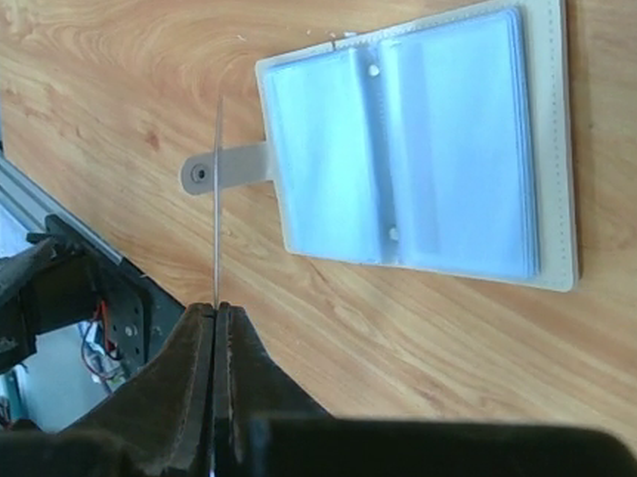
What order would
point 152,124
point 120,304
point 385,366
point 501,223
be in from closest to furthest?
point 501,223, point 385,366, point 152,124, point 120,304

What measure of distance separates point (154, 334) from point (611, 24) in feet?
1.267

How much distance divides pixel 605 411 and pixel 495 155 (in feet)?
0.328

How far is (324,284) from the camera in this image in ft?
1.117

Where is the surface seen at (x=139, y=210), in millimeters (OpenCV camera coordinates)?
(-139, -22, 477)

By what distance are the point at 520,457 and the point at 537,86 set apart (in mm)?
215

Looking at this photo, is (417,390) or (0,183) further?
(0,183)

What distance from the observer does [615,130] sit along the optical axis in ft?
0.723

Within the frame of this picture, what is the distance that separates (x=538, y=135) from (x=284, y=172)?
0.440 ft

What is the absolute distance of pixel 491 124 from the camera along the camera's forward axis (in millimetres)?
242

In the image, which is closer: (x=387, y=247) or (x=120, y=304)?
(x=387, y=247)

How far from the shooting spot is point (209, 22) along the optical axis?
1.178 feet

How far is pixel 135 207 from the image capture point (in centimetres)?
48.1

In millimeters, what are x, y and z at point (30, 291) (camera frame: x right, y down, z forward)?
(-239, 45, 496)

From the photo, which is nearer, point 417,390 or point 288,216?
point 417,390

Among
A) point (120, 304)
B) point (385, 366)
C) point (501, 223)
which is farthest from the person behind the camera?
point (120, 304)

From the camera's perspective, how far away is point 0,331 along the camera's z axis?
46.2 cm

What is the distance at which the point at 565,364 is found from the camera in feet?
0.830

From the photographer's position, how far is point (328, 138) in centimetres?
30.1

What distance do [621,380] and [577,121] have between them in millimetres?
91

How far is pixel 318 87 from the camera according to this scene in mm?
299

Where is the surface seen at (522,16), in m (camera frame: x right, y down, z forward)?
(0.068, -0.075, 0.228)

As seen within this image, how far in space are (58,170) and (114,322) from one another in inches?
6.51
